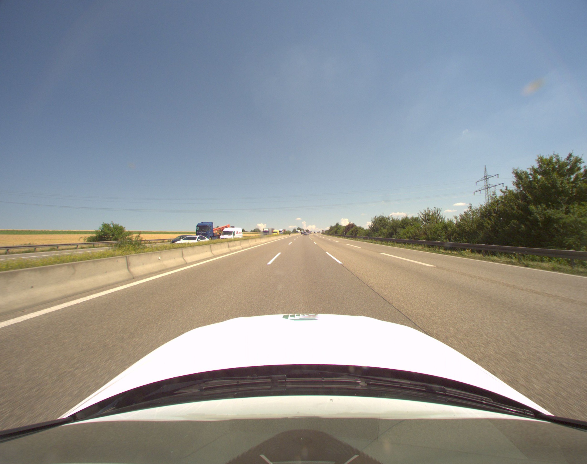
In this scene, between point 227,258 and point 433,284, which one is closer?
point 433,284

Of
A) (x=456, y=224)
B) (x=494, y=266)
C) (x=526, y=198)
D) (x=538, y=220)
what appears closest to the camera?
(x=494, y=266)

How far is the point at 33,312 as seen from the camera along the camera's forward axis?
4.41 metres

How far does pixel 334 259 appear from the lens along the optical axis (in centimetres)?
1253

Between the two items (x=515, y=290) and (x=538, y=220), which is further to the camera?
(x=538, y=220)

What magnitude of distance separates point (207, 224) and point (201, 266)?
3556cm

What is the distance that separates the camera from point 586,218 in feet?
35.4

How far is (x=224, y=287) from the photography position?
6235mm

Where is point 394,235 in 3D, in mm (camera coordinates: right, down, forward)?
(13879, 626, 31346)

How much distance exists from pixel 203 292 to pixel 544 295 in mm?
8266

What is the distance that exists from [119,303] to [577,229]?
19.7 metres

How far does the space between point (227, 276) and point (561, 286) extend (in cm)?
974

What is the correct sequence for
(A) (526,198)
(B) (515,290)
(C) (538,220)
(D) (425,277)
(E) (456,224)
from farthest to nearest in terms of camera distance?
1. (E) (456,224)
2. (A) (526,198)
3. (C) (538,220)
4. (D) (425,277)
5. (B) (515,290)

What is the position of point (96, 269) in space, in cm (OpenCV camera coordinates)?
(-583, 111, 637)

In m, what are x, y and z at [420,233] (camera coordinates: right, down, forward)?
(14.35, 0.27, 25.56)

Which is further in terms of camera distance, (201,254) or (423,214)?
(423,214)

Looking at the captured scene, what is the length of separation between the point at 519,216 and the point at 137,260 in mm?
20492

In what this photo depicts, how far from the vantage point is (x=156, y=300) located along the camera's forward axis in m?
5.04

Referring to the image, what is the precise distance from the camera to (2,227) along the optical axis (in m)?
13.2

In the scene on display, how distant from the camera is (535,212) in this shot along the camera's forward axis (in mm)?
12786

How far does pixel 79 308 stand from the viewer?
14.8 ft

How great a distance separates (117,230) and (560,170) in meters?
53.9

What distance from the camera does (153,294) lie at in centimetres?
560
